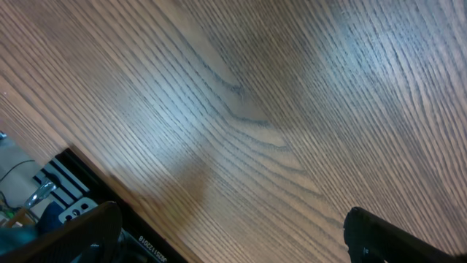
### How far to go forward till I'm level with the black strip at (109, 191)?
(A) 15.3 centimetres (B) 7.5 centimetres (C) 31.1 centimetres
(A)

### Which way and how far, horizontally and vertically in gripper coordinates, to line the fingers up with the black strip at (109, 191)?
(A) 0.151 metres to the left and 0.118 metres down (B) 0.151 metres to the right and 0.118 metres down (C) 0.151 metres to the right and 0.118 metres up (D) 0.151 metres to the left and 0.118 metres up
(A)

